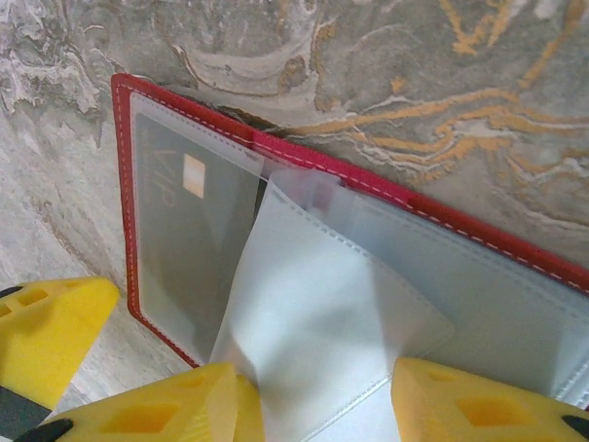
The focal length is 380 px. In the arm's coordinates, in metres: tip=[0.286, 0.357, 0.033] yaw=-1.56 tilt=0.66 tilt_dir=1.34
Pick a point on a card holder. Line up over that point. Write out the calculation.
Card holder: pixel (467, 262)
Where the gripper would land: (338, 359)
Error right in the image ≈ 0.028 m
Error up in the image ≈ 0.033 m
Image right, in the arm's axes = (cos(yaw), sin(yaw)) = (cos(-1.56), sin(-1.56)) = (0.011, -1.000)
Image up, in the arm's axes = (-sin(yaw), cos(yaw)) = (1.000, 0.011)
Move = error right * image right + error up * image up = 0.028 * (0.011, -1.000) + 0.033 * (1.000, 0.011) = (0.033, -0.028) m
Target = tip + move = (0.286, 0.357) + (0.033, -0.028) = (0.319, 0.329) m
Distance to move = sqrt(0.033^2 + (-0.028)^2) = 0.043 m
Lined up already (within 0.02 m)? 0.043 >= 0.02, so no
